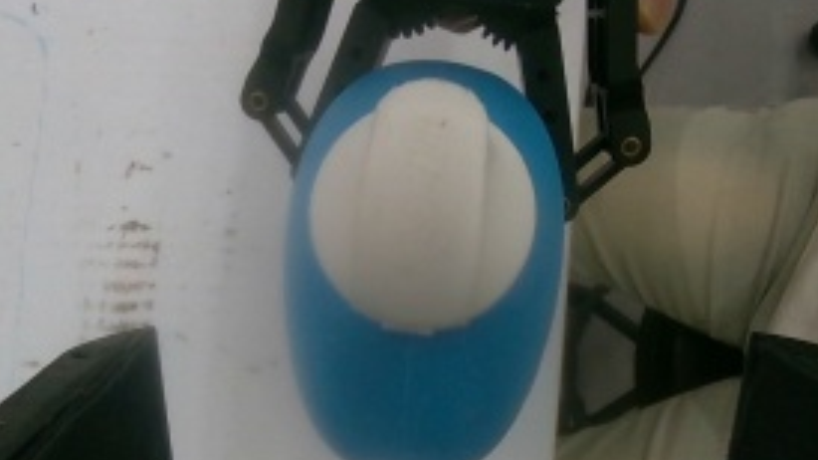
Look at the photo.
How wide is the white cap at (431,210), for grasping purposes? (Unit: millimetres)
37mm
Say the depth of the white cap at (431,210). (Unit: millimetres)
98mm
